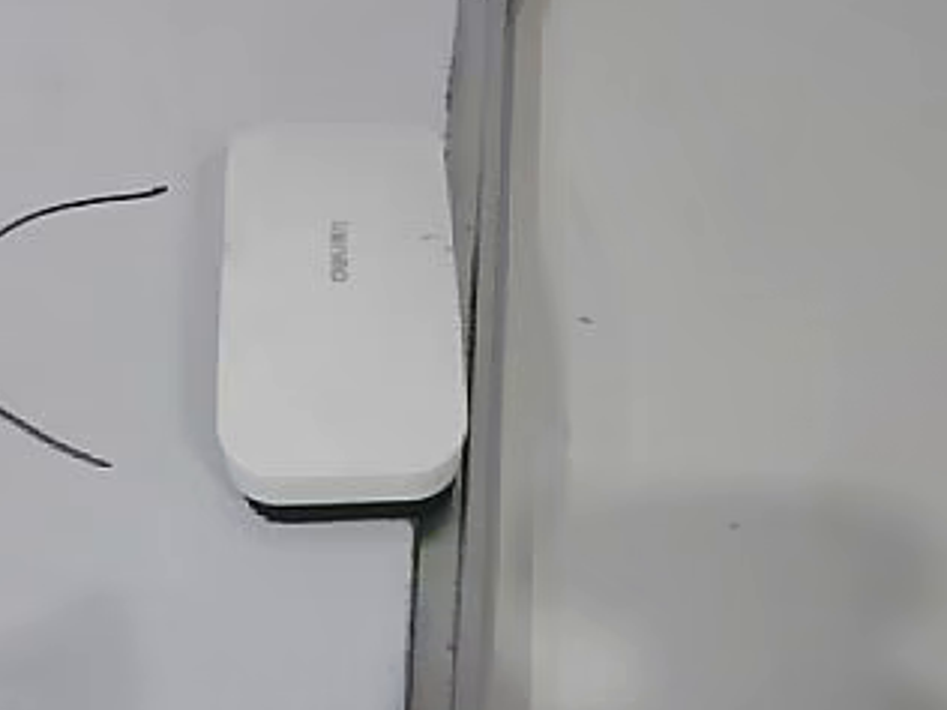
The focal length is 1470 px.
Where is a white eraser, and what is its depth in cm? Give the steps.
Position in the image: (343, 360)
Edges: (223, 317), (460, 317)
Size in pixels = 460 - 223 = 237 px
True size ~ 6.1 cm
Depth = focal length * true size / size in pixels = 1470 * 6.1 / 237 = 37.8 cm
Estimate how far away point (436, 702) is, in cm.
33.9
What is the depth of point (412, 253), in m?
0.39
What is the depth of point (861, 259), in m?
0.43
